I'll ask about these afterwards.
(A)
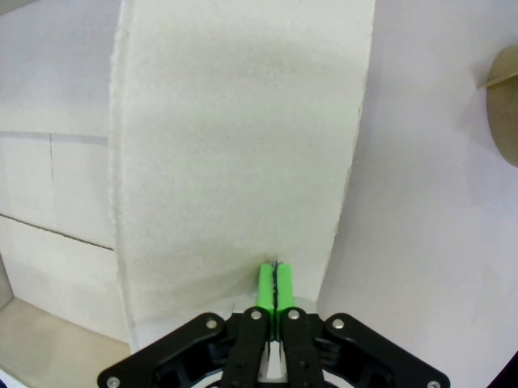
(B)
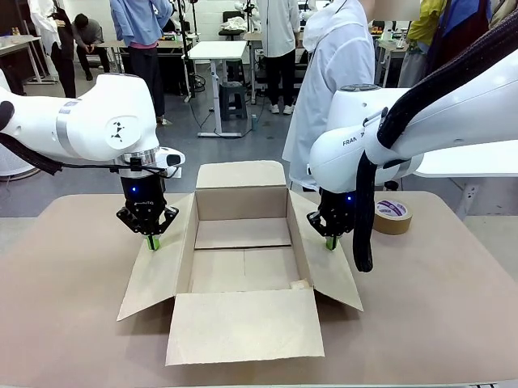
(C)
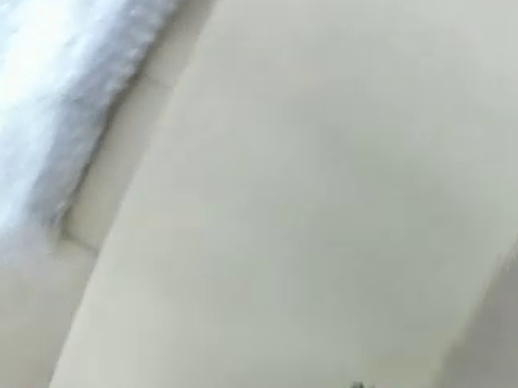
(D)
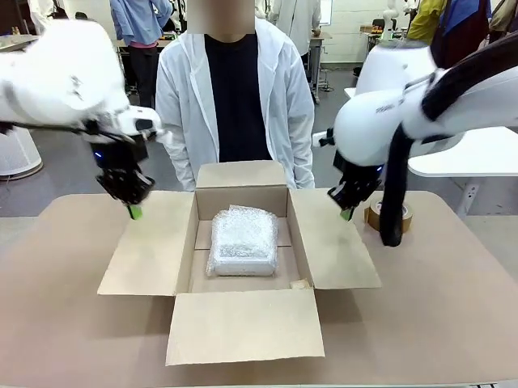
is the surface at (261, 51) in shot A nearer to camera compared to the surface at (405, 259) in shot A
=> yes
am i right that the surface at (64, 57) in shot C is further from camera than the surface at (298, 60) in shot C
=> yes
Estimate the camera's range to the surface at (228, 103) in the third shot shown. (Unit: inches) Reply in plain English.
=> Somewhere near 7.3 inches.
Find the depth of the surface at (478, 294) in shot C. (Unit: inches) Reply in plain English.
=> Somewhere near 6.9 inches.
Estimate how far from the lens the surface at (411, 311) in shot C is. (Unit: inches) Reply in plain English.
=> About 7.1 inches from the camera.
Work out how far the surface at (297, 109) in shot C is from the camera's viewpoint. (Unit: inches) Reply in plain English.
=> Approximately 7.1 inches.
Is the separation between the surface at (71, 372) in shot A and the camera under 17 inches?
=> yes
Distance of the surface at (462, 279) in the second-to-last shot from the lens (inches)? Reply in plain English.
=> About 6.9 inches.
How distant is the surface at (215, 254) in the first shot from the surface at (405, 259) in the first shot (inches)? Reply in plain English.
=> Roughly 6.4 inches.
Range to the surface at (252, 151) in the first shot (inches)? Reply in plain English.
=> The depth is 4.8 inches.
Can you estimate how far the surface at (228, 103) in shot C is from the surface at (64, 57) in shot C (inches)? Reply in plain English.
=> Close to 3.6 inches.
